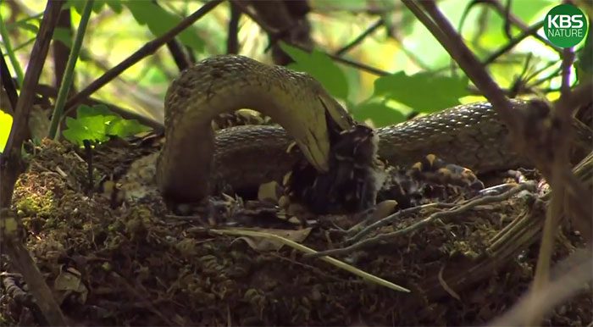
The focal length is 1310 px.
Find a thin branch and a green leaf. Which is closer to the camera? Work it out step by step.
Thin branch: pixel (427, 220), depth ≈ 73.1 cm
Green leaf: pixel (422, 90), depth ≈ 85.4 cm
Depths: 73.1 < 85.4
Closer: thin branch
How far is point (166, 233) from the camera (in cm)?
74.6
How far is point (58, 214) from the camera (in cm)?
77.5
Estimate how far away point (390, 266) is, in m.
0.73
